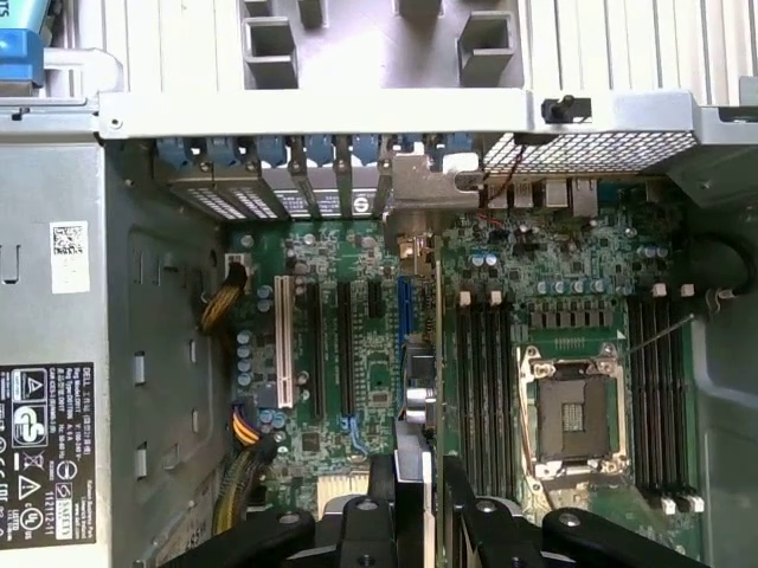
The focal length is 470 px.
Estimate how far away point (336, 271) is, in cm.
32.1
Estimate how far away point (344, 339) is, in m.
0.314
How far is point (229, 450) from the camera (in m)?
0.312
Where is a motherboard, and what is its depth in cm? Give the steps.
Pixel: (553, 292)
Edge pixels: (232, 390), (689, 367)
Apparent span = √((689 − 232)² + (390 − 367)²) = 458 px
Actual span ≈ 32.3 cm
Depth = focal length × actual span / apparent span = 470 × 32.3 / 458 = 33.1 cm
